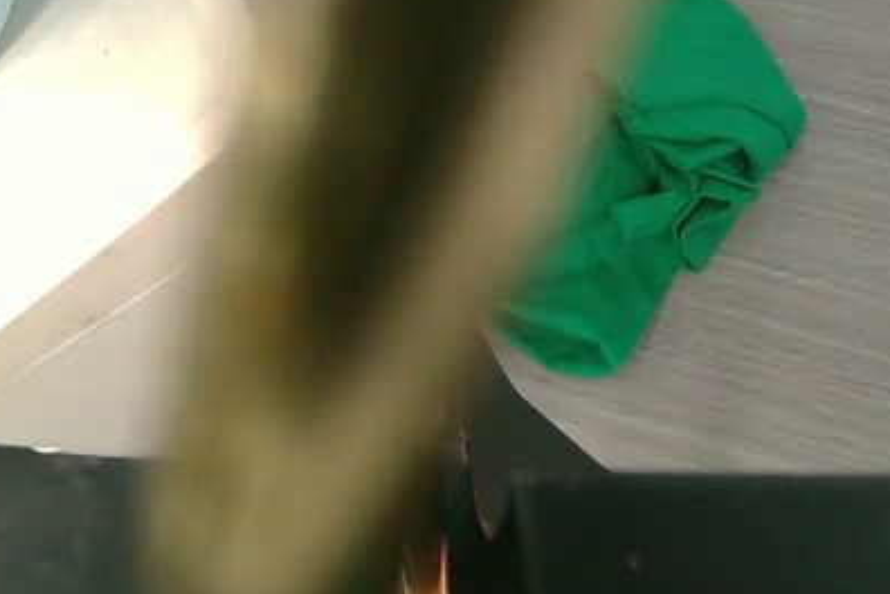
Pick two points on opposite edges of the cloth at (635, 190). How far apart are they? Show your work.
True span ~ 22.0 cm
Edges: (524, 348), (751, 27)
Span in pixels = sqrt((751 - 524)**2 + (348 - 27)**2) = 393 px
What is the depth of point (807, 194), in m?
0.483
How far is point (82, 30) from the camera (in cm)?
32.0
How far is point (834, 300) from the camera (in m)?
0.463
